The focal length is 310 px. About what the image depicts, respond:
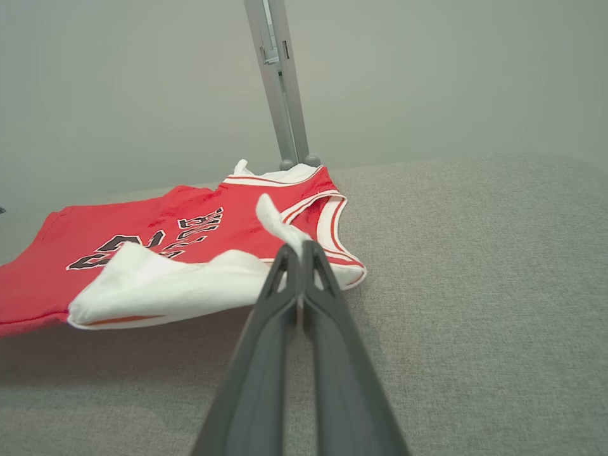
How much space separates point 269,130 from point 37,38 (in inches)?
21.37

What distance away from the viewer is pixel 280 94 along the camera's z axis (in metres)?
0.703

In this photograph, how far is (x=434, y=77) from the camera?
67.7cm

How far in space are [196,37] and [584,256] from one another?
2.363 feet

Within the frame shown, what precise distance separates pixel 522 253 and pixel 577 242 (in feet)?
0.178

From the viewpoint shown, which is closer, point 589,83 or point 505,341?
point 505,341

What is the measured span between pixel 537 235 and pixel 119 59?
81.0 centimetres

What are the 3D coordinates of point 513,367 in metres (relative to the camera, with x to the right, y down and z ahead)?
(0.138, 0.092, 0.209)

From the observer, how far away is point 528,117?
73.2 centimetres

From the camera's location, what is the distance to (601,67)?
0.660 m

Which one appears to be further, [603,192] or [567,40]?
[567,40]

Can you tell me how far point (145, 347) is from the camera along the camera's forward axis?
0.257 m

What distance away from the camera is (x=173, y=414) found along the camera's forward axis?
0.211 m

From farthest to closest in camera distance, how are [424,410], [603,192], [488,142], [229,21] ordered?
[488,142], [229,21], [603,192], [424,410]

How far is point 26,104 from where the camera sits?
71.2 centimetres

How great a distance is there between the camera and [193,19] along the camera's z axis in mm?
608

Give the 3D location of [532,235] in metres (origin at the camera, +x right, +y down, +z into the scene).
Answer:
(0.215, 0.007, 0.300)

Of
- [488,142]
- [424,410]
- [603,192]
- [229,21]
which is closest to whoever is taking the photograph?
[424,410]

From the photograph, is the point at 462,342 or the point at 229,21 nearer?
the point at 462,342

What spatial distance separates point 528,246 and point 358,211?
0.163 meters

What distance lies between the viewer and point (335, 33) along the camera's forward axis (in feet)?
2.058

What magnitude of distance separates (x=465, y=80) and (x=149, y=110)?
28.30 inches

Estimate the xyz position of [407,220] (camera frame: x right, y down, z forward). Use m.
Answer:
(0.110, -0.008, 0.338)
